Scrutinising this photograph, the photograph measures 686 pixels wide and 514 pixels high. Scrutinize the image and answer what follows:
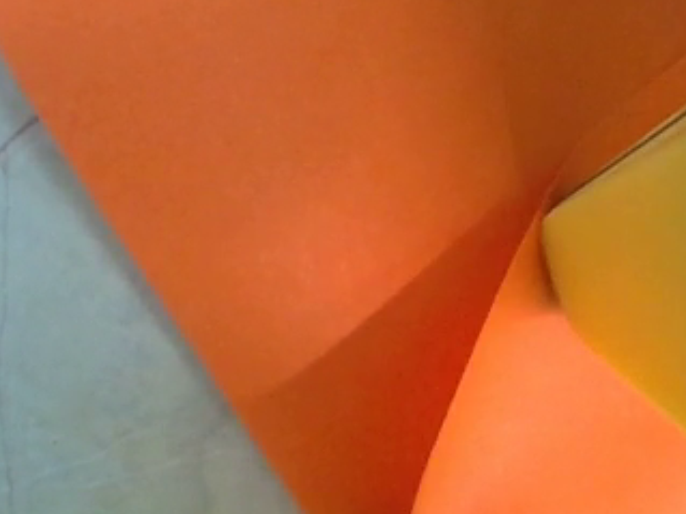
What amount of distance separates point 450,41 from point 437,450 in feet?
0.142

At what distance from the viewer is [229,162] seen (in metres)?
0.080

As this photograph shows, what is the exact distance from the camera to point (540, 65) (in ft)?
0.294

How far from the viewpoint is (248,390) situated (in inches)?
3.30

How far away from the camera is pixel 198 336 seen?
0.082 meters

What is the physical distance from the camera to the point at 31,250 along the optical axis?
2.98 inches

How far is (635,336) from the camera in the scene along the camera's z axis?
0.077 meters

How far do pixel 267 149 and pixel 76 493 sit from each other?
3.7 centimetres

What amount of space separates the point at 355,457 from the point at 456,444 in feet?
0.039

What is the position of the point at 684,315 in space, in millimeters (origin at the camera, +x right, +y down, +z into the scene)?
(28, 5, 67)

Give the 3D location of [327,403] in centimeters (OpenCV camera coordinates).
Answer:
(-0.1, 1.5, 8.7)

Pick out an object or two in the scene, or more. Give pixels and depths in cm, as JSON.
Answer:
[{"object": "paper", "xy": [362, 95], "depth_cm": 8.3}]

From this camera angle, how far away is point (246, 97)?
8.0cm

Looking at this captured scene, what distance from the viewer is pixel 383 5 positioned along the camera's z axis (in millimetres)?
83

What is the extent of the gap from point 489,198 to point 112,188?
3.8 cm
